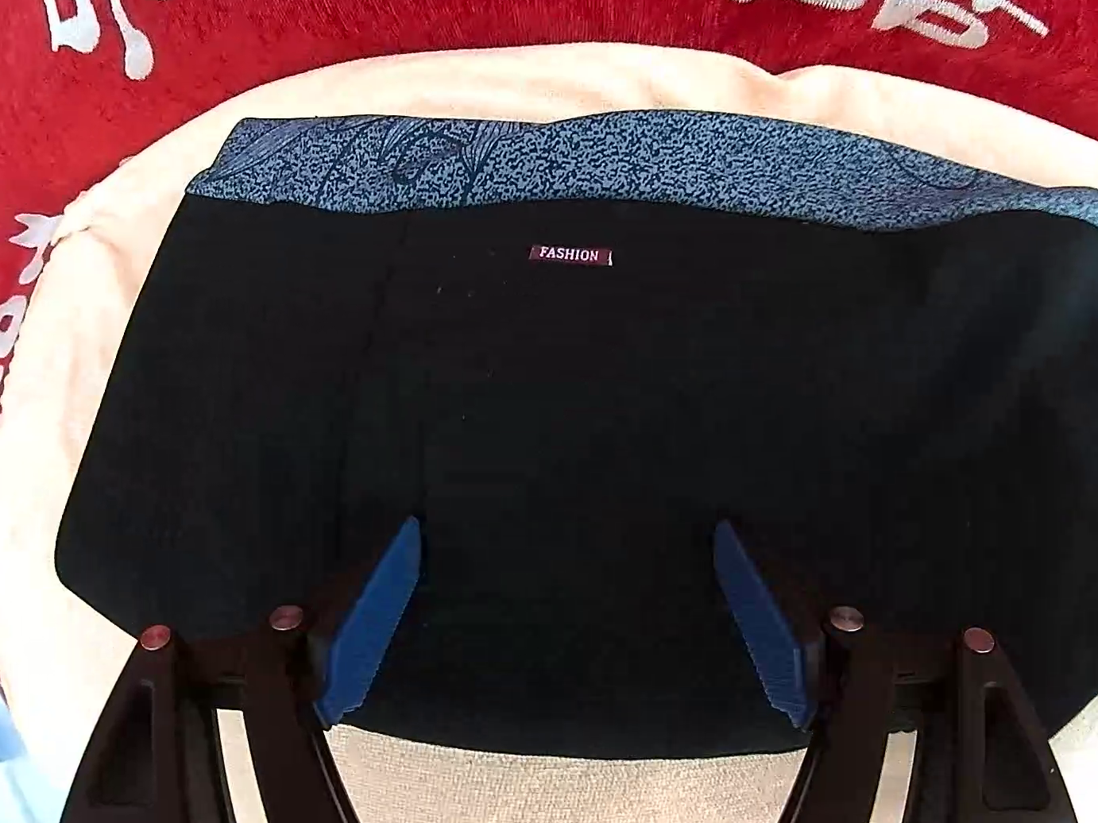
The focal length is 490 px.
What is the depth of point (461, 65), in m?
0.162
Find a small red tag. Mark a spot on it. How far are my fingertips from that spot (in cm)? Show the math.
Where the fingertips would meet: pixel (566, 514), depth ≈ 13.1 cm
Small red tag: pixel (570, 255), depth ≈ 14.5 cm
Ahead = object depth - fingertip depth = 14.5 - 13.1 = 1.4 cm
Right of the fingertips ≈ 0.1 cm
Down from the fingertips ≈ -7.4 cm
Total distance = sqrt(ahead^2 + right^2 + down^2) = sqrt(1.4^2 + 0.1^2 + (-7.4)^2) = 7.5 cm
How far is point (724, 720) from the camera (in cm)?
10.1
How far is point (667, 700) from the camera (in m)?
0.104
